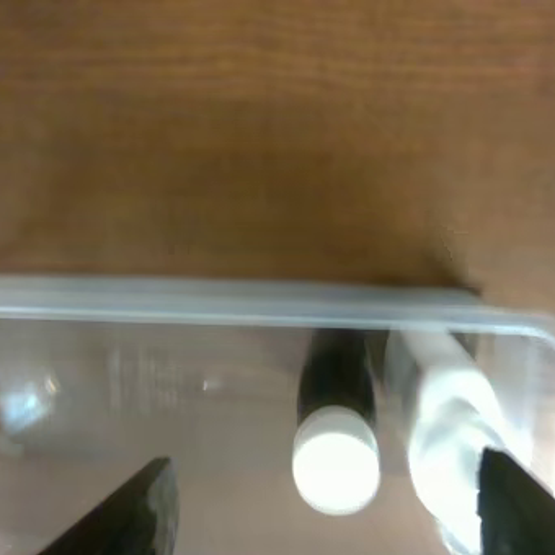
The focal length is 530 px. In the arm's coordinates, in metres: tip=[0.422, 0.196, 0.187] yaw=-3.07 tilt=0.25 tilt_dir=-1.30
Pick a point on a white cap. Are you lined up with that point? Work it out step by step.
White cap: pixel (335, 441)
Spot straight below the gripper: (326, 289)
Offset right in the picture ≈ 0.006 m
Offset up in the picture ≈ -0.030 m
Picture right, in the arm's axes = (cos(yaw), sin(yaw)) = (cos(-3.07), sin(-3.07)) = (-0.997, -0.072)
Picture up, in the arm's axes = (-sin(yaw), cos(yaw)) = (0.072, -0.997)
Move = offset right × picture right + offset up × picture up = 0.006 × (-0.997, -0.072) + (-0.030) × (0.072, -0.997) = (-0.008, 0.029) m
New position = tip + move = (0.422, 0.196) + (-0.008, 0.029) = (0.414, 0.225) m
Distance to move = √((-0.008)² + 0.029²) = 0.030 m
Lined up (within 0.02 m)? 0.030 ≥ 0.02, so no
